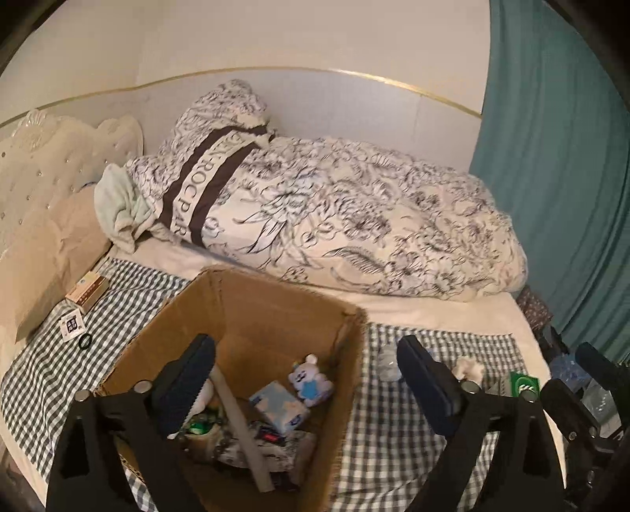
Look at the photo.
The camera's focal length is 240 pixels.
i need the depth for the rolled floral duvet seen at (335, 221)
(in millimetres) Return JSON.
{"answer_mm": 502}

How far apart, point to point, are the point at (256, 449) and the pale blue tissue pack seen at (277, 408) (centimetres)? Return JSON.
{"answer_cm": 6.9}

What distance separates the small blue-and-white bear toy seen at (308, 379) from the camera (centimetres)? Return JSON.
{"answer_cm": 31.0}

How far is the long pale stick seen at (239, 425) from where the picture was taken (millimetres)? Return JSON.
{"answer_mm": 251}

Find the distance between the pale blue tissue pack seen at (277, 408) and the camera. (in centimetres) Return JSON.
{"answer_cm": 28.6}

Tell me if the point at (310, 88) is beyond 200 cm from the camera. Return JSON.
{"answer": false}

